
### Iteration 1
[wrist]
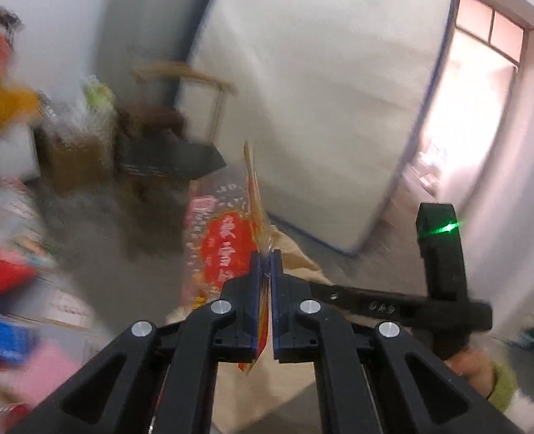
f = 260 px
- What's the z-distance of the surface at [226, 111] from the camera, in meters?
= 1.42
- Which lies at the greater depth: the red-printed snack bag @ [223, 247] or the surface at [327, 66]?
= surface at [327, 66]

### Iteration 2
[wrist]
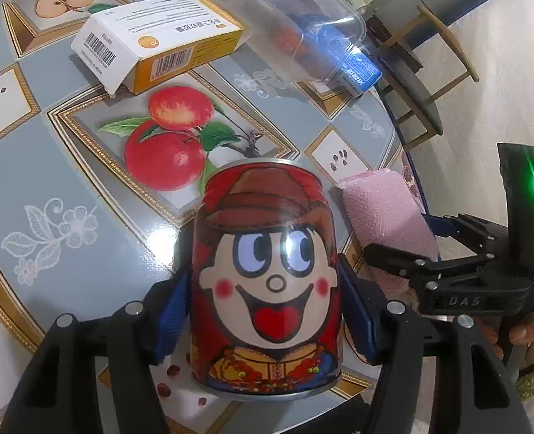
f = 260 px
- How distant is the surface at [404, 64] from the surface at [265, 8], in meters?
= 1.00
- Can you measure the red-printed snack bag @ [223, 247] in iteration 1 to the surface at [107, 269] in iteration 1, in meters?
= 0.91

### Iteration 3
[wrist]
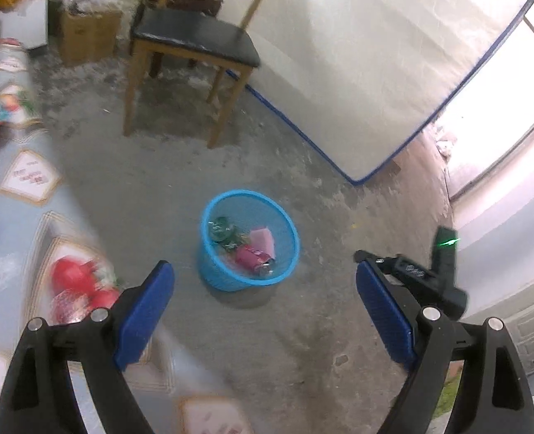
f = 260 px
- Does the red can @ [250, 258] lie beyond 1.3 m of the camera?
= no
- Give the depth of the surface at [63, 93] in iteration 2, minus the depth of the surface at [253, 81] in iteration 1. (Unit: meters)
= -1.18
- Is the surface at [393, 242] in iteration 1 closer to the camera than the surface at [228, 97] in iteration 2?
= no
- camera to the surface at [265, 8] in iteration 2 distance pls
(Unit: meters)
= 0.23
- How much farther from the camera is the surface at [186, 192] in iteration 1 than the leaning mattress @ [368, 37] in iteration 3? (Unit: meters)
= 0.59
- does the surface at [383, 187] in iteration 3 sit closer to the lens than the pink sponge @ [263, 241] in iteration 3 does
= no
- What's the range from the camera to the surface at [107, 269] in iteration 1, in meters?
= 0.85
